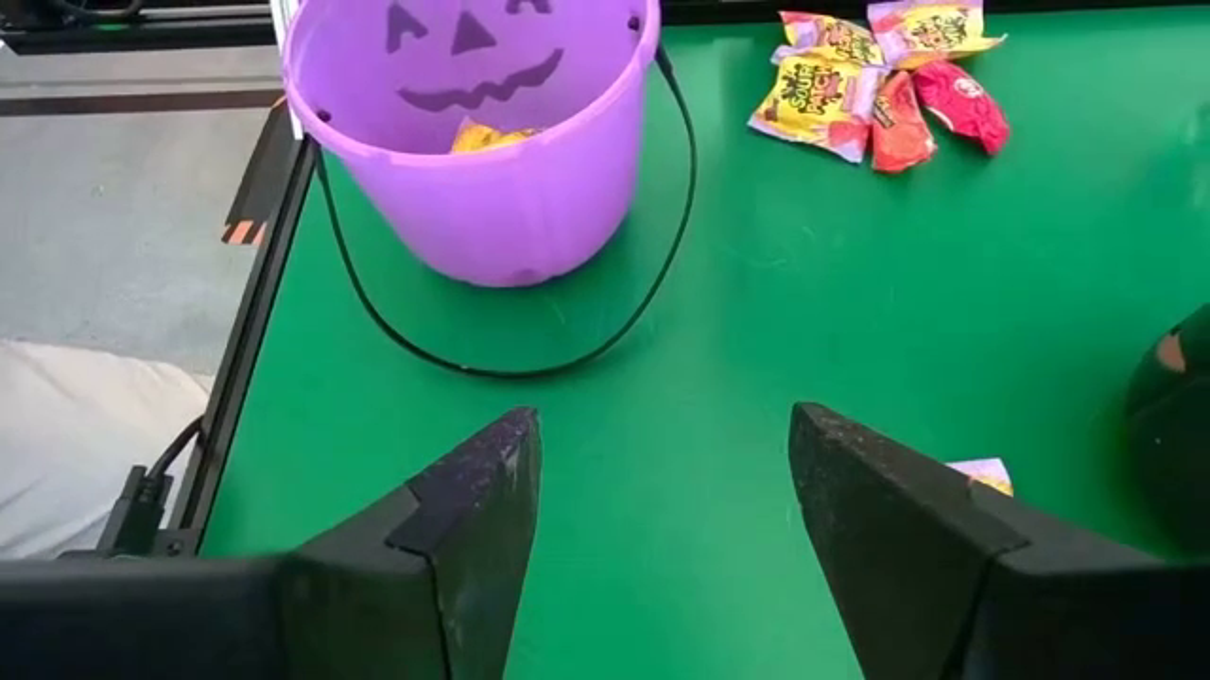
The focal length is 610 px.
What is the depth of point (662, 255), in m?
0.375
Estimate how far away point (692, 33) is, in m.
0.468
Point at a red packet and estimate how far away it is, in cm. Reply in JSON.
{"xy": [955, 97], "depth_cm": 39.9}
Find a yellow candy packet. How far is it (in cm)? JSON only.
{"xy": [927, 29], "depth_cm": 43.6}
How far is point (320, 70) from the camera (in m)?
0.298
